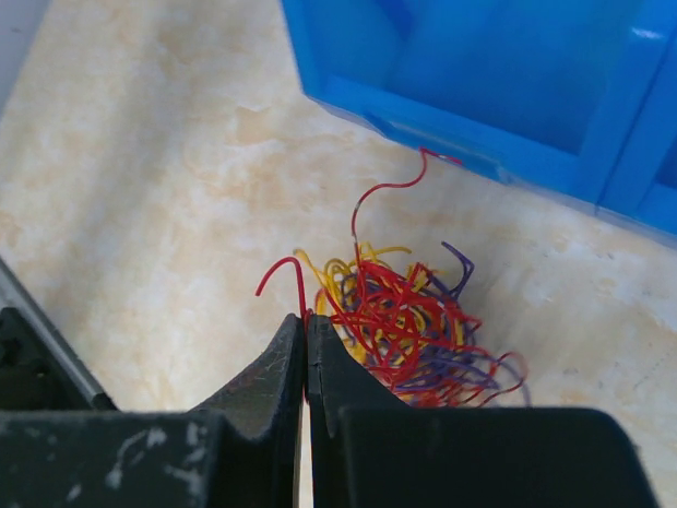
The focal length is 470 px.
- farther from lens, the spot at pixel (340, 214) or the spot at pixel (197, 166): The spot at pixel (197, 166).
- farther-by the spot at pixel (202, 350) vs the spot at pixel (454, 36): 0.061 m.
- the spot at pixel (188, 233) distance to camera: 0.353 m.
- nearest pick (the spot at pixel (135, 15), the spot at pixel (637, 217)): The spot at pixel (637, 217).
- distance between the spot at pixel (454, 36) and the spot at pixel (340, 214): 0.122 m.
